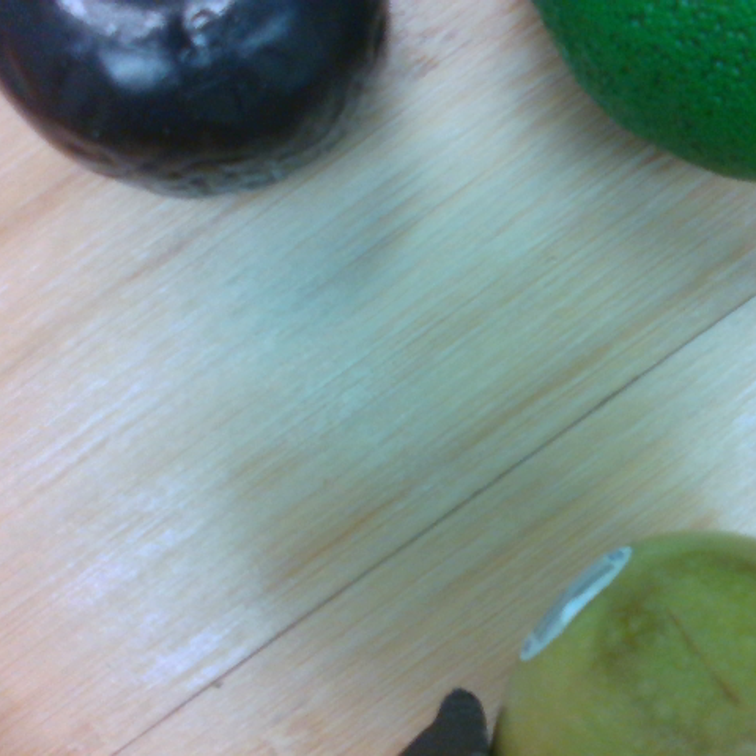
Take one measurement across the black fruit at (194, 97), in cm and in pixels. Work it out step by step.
True size: about 4.9 cm
Endpoints: (10, 97), (355, 97)
Size in the image = 355 - 10 = 345 px
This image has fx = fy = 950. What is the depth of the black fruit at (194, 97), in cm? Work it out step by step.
Distance = focal length * true size / size in the image = 950 * 4.9 / 345 = 13.5 cm
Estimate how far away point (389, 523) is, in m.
0.188
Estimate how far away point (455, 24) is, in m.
0.188
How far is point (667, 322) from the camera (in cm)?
19.3
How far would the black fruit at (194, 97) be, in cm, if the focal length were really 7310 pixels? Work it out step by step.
Distance = focal length * true size / size in the image = 7310 * 4.9 / 345 = 103.8 cm
